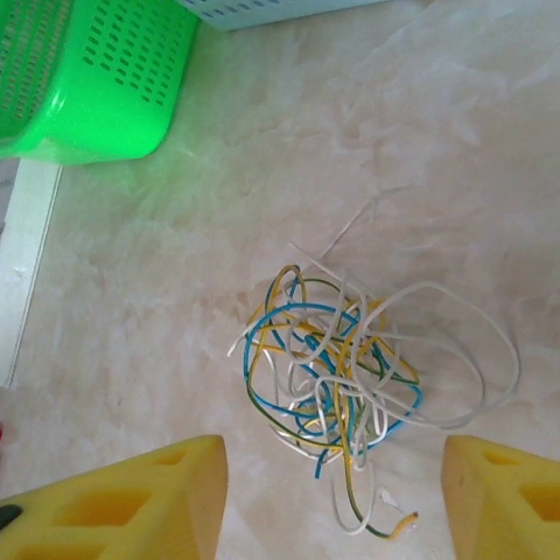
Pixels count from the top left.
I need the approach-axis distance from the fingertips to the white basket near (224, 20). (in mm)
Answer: Something like 314mm.
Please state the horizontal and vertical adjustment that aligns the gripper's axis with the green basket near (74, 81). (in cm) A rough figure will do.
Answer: You'd move 16cm to the left and 6cm up.
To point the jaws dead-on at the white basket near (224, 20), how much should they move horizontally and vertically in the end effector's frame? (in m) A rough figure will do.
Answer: Move the gripper 0.08m to the left and 0.10m up.
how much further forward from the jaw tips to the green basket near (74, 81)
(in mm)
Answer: That'd be 249mm.
